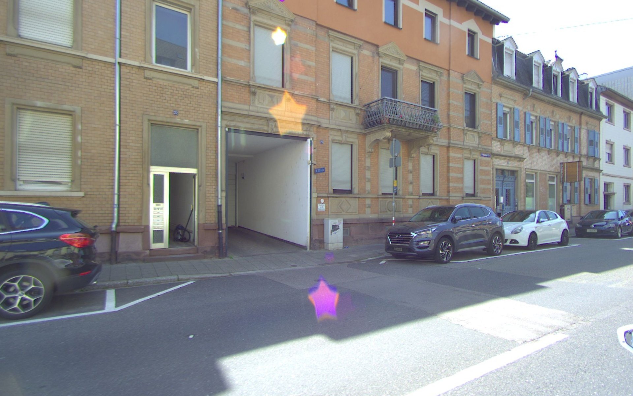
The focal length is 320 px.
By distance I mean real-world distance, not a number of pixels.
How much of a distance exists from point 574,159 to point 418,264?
62.1ft

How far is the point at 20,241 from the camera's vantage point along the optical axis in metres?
4.56

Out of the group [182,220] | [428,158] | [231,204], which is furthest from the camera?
[231,204]

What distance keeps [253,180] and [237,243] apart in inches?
166

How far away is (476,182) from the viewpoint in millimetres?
16571

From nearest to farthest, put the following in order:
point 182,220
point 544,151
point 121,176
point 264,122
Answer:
point 121,176 < point 264,122 < point 182,220 < point 544,151

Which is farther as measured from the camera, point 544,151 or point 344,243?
point 544,151

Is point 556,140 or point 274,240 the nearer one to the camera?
point 274,240

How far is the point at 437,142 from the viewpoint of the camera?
15.0 m

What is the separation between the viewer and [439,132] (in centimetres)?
1524

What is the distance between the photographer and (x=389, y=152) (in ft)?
38.2

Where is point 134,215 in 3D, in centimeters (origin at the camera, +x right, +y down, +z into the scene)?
(-479, 37, 843)

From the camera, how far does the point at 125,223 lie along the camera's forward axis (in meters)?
8.32

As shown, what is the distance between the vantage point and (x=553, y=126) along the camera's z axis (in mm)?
21264

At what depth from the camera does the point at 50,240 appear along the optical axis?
189 inches

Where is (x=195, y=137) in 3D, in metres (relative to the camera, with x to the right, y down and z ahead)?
(-3.57, -1.75, 9.38)

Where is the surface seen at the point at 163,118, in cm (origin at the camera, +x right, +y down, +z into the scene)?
(-418, -211, 875)

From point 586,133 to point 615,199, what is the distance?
749cm

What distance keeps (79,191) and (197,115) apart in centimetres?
343

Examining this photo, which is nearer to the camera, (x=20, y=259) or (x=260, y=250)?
(x=20, y=259)

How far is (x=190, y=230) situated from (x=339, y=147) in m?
5.96

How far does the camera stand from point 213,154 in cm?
948

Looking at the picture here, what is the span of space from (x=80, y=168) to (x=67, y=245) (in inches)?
156
